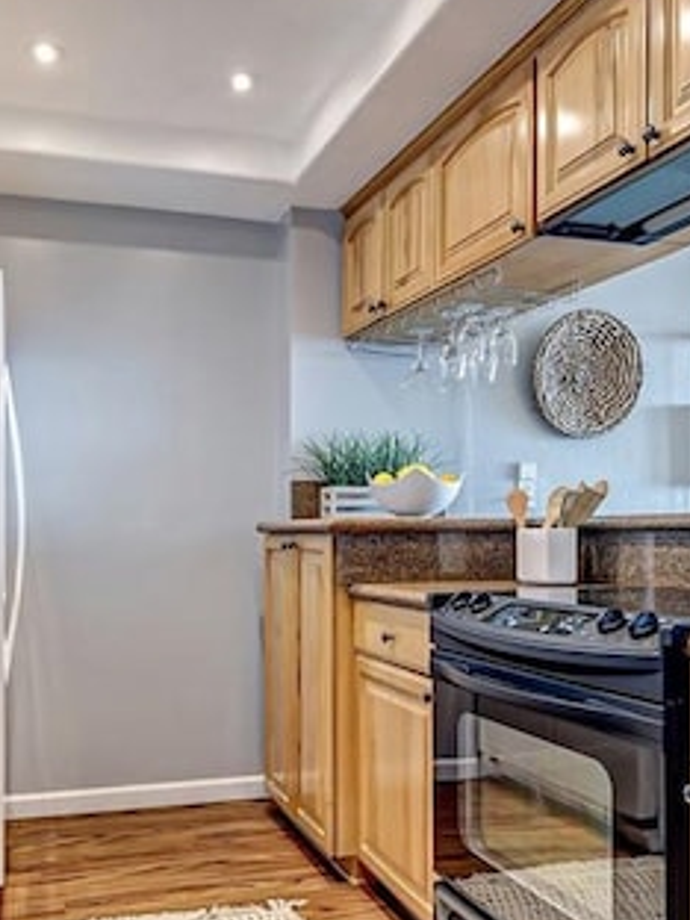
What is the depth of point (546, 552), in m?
2.471
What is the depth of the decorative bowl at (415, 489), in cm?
301.2
